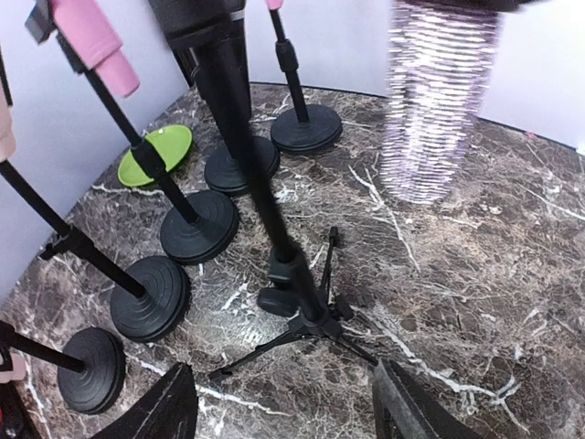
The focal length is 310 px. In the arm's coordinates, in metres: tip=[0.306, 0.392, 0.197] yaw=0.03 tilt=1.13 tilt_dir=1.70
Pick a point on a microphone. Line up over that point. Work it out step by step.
Microphone: at (82, 22)
Spot straight below the gripper: (332, 409)
Gap right in the picture ~ -0.119 m
Gap up in the picture ~ 0.187 m
Picture right, in the arm's axes = (cos(yaw), sin(yaw)) = (cos(0.03), sin(0.03)) = (1.000, 0.030)
Picture up, in the arm's axes = (-sin(yaw), cos(yaw)) = (-0.030, 1.000)
Move = gap right * picture right + gap up * picture up = -0.119 * (1.000, 0.030) + 0.187 * (-0.030, 1.000) = (-0.125, 0.183) m
Target = tip + move = (0.306, 0.392) + (-0.125, 0.183) = (0.181, 0.575) m
Distance to move = sqrt((-0.125)**2 + 0.183**2) = 0.222 m
Already lined up (within 0.02 m)? 0.222 >= 0.02, so no
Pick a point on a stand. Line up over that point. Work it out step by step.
Stand: at (90, 363)
Spot straight below the gripper: (332, 409)
Gap right in the picture ~ -0.270 m
Gap up in the picture ~ 0.033 m
Picture right, in the arm's axes = (cos(yaw), sin(yaw)) = (cos(0.03), sin(0.03)) = (1.000, 0.030)
Picture up, in the arm's axes = (-sin(yaw), cos(yaw)) = (-0.030, 1.000)
Move = gap right * picture right + gap up * picture up = -0.270 * (1.000, 0.030) + 0.033 * (-0.030, 1.000) = (-0.271, 0.025) m
Target = tip + move = (0.306, 0.392) + (-0.271, 0.025) = (0.035, 0.417) m
Distance to move = sqrt((-0.271)**2 + 0.025**2) = 0.272 m
Already lined up (within 0.02 m)? 0.272 >= 0.02, so no
